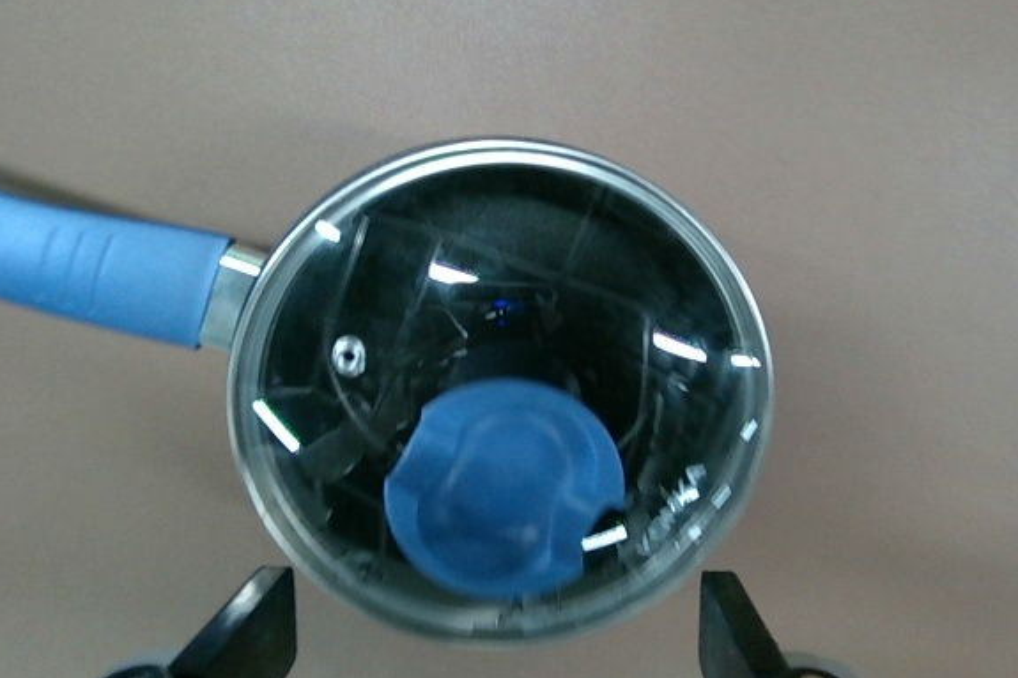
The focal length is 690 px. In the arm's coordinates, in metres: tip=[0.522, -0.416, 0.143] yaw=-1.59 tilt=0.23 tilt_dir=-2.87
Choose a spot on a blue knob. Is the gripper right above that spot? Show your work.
Blue knob: at (498, 482)
Going straight down, the gripper lands at: (500, 555)
Offset right in the picture: about 0.000 m
Offset up in the picture: about 0.019 m
Picture right, in the arm's axes = (cos(yaw), sin(yaw)) = (cos(-1.59), sin(-1.59)) = (-0.019, -1.000)
Picture up, in the arm's axes = (-sin(yaw), cos(yaw)) = (1.000, -0.019)
Move = offset right * picture right + offset up * picture up = 0.000 * (-0.019, -1.000) + 0.019 * (1.000, -0.019) = (0.019, 0.000) m
New position = tip + move = (0.522, -0.416) + (0.019, 0.000) = (0.541, -0.416) m
Distance to move = sqrt(0.019^2 + 0.000^2) = 0.019 m
Lined up (within 0.02 m)? 0.019 < 0.02, so yes
